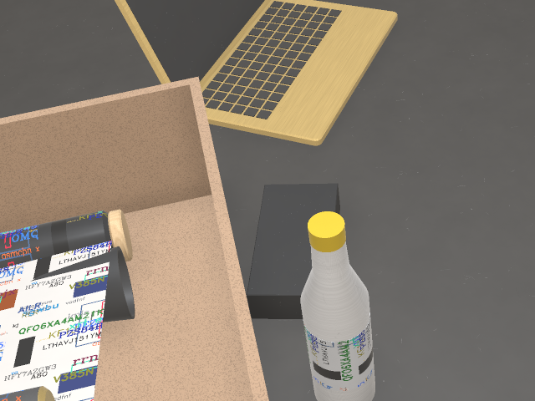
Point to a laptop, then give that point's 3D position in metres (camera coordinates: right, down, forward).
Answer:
[262,58], at (-0.006, -0.202, 1.286)

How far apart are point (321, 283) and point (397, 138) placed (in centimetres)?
43.0

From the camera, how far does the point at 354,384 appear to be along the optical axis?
2.749 ft

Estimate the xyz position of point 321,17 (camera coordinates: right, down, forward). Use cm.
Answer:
(7.9, -26.9, 134.1)

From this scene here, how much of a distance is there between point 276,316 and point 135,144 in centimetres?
25.7

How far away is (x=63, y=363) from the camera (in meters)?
0.828

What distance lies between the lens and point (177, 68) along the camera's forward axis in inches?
47.75

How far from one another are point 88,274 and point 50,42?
0.595 meters

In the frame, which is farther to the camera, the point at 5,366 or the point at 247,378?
the point at 247,378

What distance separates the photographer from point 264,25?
1.345m

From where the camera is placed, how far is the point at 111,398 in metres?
0.914

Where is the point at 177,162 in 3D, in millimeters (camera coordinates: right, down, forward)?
(-105, -45, 1067)

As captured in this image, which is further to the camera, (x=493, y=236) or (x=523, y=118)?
(x=523, y=118)

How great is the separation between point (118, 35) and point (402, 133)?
500 mm

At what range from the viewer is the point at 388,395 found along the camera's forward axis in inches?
34.61

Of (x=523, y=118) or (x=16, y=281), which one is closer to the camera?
(x=16, y=281)

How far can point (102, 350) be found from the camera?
0.959m

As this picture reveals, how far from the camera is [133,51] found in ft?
4.471

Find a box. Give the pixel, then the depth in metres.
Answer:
[285,247], 0.981 metres
